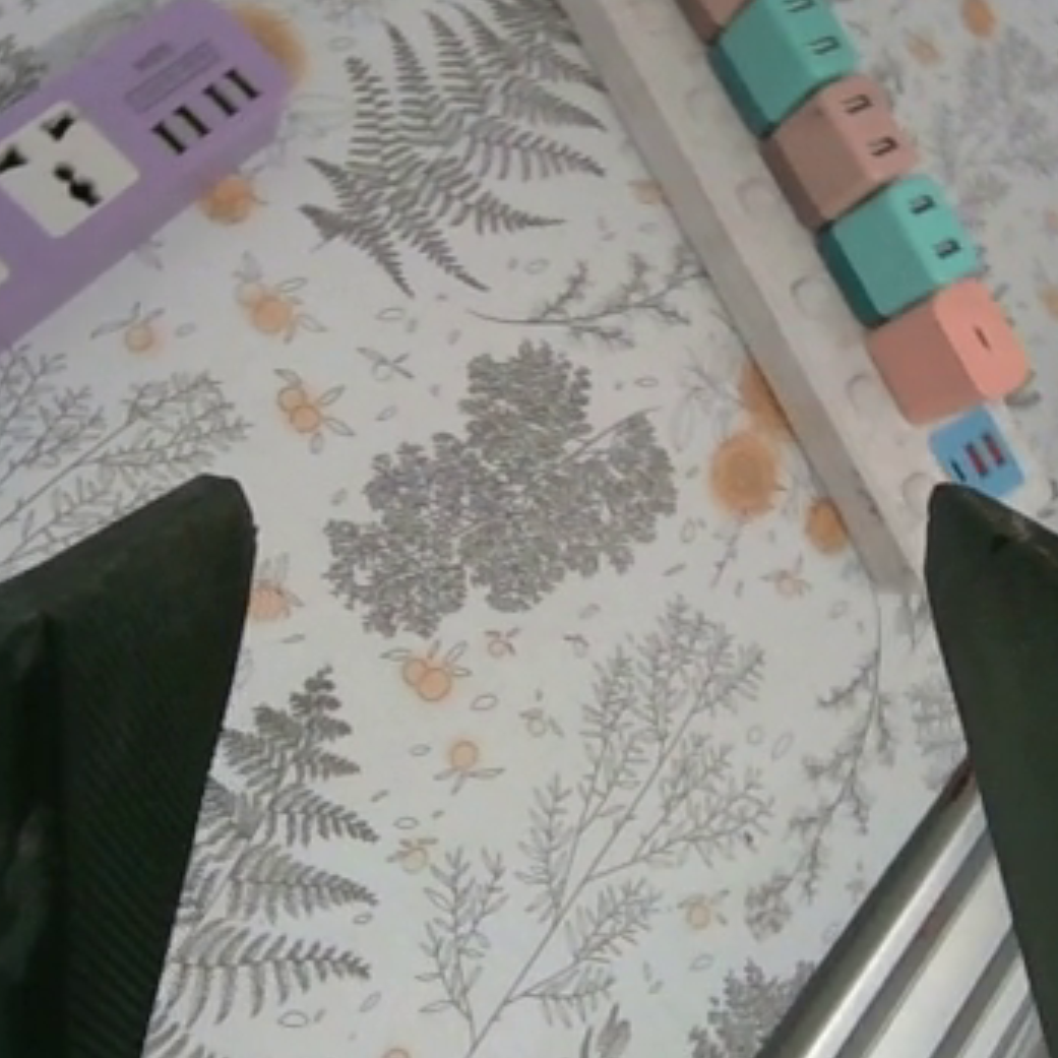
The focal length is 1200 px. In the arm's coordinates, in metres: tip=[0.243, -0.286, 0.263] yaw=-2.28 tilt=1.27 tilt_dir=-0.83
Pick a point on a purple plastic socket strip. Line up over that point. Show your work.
Purple plastic socket strip: pixel (22, 199)
Spot straight below the gripper: (290, 690)
Offset right in the image: about -0.097 m
Offset up in the image: about 0.133 m
Image right, in the arm's axes = (cos(yaw), sin(yaw)) = (cos(-2.28), sin(-2.28)) = (-0.651, -0.759)
Image up, in the arm's axes = (-sin(yaw), cos(yaw)) = (0.759, -0.651)
Move = offset right * image right + offset up * image up = -0.097 * (-0.651, -0.759) + 0.133 * (0.759, -0.651) = (0.164, -0.013) m
Target = tip + move = (0.243, -0.286) + (0.164, -0.013) = (0.407, -0.299) m
Length of the move = sqrt(0.164^2 + (-0.013)^2) = 0.165 m
Lined up already (within 0.02 m)? 0.165 >= 0.02, so no
